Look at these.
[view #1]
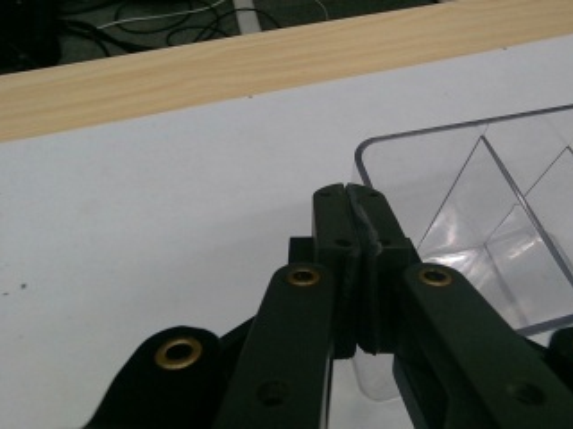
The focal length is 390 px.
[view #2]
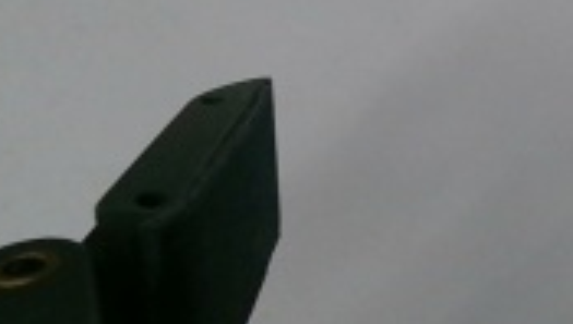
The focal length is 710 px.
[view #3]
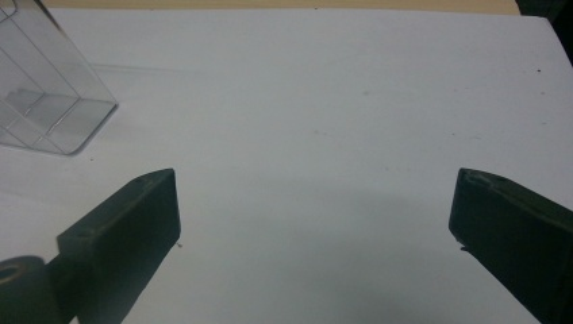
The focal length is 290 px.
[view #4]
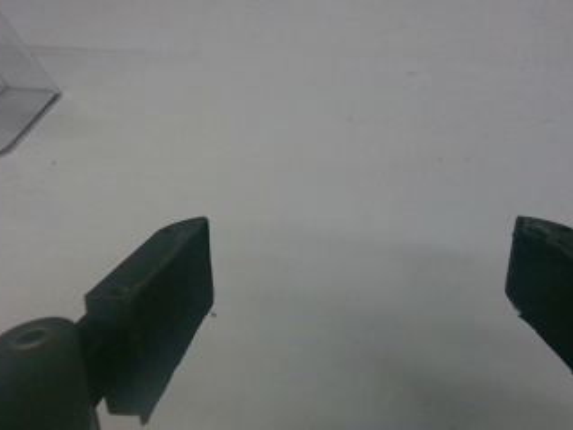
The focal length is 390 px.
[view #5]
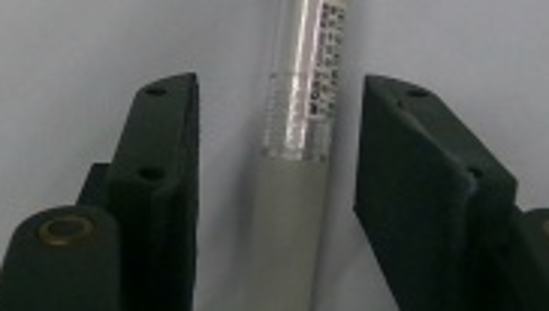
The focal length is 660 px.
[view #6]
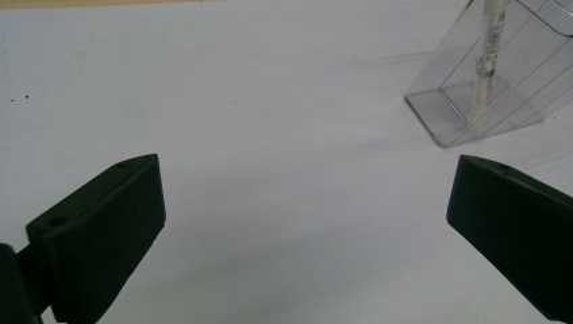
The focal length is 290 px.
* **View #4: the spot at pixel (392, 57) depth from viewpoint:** 0.228 m
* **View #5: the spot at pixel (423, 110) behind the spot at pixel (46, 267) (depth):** 0.023 m
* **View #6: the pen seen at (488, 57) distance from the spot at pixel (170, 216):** 0.216 m
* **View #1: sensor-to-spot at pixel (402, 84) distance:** 0.266 m
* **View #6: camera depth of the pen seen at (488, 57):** 0.181 m
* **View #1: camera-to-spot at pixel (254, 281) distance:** 0.197 m
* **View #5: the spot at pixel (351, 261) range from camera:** 0.115 m
